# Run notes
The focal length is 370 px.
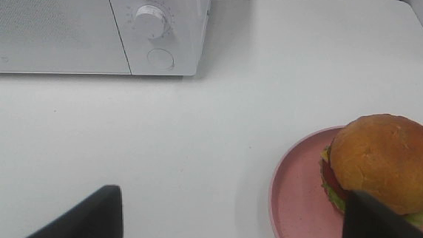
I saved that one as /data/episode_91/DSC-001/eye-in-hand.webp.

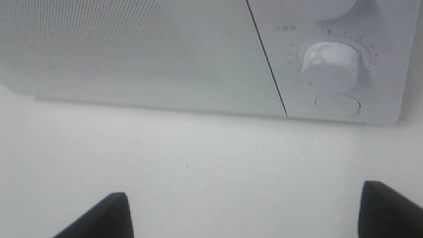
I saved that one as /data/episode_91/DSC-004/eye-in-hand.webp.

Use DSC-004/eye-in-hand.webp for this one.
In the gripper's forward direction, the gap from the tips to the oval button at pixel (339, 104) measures 0.168 metres.
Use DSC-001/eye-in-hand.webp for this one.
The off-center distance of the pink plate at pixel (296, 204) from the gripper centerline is 0.066 metres to the right.
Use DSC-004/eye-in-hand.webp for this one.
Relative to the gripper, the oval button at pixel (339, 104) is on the right.
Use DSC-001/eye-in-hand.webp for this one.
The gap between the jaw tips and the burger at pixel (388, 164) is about 0.221 metres.
